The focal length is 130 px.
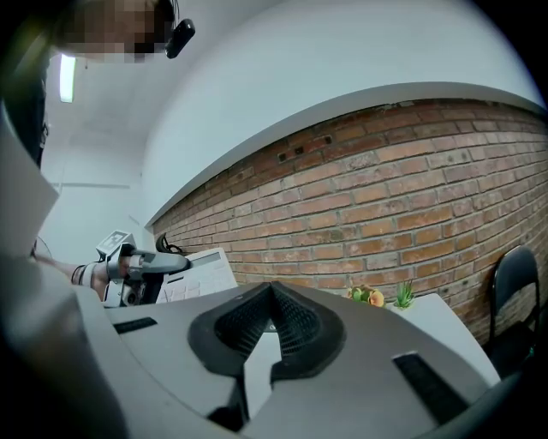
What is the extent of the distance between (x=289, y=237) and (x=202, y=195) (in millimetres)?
683

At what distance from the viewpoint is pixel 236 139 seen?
18.14 inches

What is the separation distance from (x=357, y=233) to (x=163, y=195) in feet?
4.413

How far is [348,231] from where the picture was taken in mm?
415

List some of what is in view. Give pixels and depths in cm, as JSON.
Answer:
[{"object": "calculator", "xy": [203, 273], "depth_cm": 17.5}]

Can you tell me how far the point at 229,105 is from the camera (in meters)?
0.474

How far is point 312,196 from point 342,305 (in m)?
0.441

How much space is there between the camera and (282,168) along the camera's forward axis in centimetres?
52.8

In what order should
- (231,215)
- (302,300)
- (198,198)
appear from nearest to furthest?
(302,300) → (231,215) → (198,198)

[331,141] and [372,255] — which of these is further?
[331,141]

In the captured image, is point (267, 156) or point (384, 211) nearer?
point (384, 211)

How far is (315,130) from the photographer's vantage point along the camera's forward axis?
45.0cm

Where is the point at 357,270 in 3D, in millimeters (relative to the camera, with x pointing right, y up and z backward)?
(296, -188, -397)

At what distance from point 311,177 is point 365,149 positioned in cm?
22.3

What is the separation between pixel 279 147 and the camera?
0.532 m

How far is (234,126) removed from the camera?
0.464 m

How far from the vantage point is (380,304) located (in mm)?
230

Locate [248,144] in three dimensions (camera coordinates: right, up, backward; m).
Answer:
(-0.103, 0.295, -0.475)
